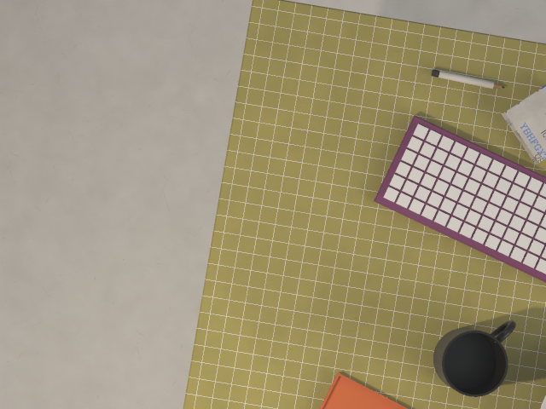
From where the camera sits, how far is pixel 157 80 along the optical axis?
8.749 feet

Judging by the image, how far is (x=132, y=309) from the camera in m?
2.646

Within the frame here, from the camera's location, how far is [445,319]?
200.5 cm

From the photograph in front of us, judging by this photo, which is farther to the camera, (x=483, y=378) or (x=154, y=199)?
(x=154, y=199)

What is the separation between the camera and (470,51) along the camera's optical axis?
2024 mm

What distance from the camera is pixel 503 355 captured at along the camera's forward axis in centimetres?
190.9

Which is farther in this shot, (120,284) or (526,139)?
(120,284)

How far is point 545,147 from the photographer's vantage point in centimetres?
198.9

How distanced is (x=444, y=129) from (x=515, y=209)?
0.145 m

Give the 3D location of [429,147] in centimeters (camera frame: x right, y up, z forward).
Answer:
(21.3, 7.7, 200.0)

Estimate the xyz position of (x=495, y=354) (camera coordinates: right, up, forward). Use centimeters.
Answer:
(30.0, -20.2, 198.5)

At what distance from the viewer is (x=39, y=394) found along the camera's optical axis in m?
2.638

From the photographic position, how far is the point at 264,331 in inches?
78.91

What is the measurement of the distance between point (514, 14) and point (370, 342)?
2.989 feet

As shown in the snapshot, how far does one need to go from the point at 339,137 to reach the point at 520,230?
10.90 inches

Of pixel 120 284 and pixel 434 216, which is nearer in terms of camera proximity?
pixel 434 216
